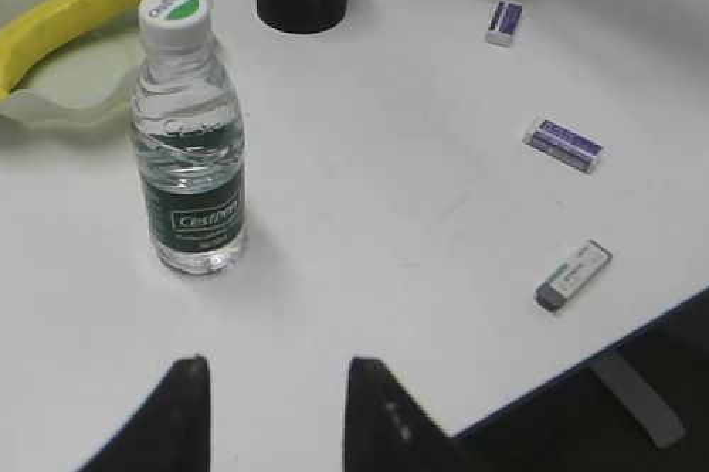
Query: left/right distance from the fingertips to the bottle located at x=186, y=115
Reply in plain English.
Result: It's 39 millimeters left.
Query: The eraser located at x=593, y=257 - right of the hand or not? Yes or no?
Result: Yes.
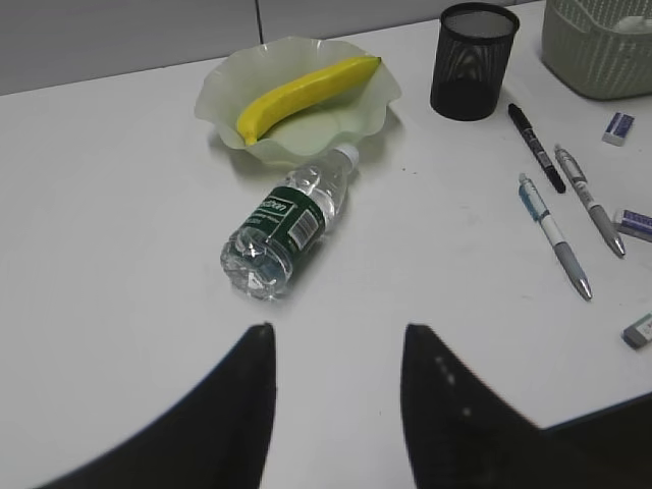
Query: left/right distance from the fingertips to the bottle located at x=261, y=254
Reply in plain English.
Result: It's 54 millimeters left.
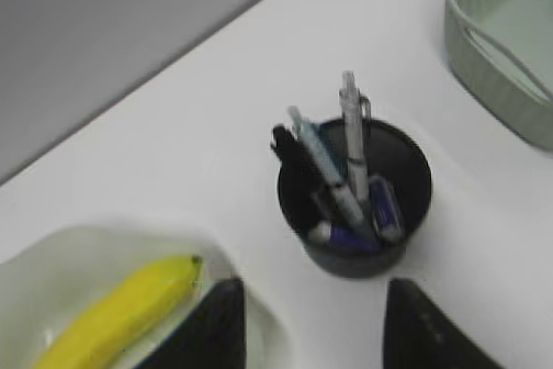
Query: left/right distance from the fingertips to the pen holder located at x=394, y=157
Reply in plain English.
Result: It's 47 millimeters right.
